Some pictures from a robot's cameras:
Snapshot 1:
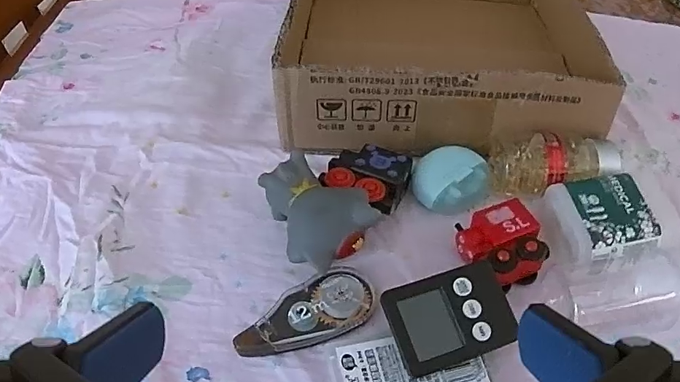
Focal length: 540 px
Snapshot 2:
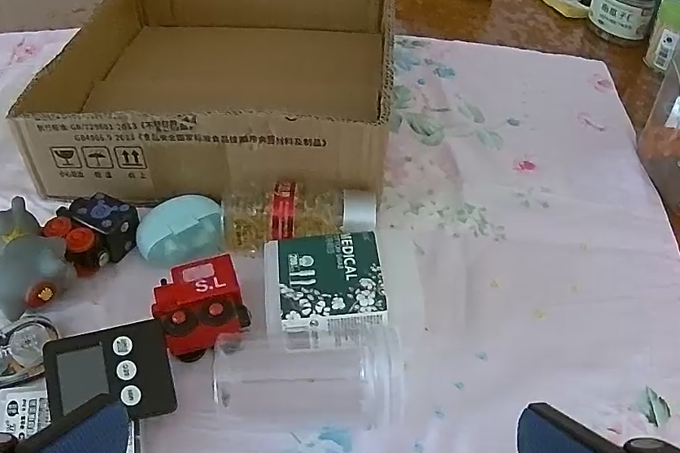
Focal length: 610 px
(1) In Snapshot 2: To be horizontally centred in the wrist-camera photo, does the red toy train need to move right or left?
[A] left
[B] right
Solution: [B]
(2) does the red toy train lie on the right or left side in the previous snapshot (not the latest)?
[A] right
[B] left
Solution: [A]
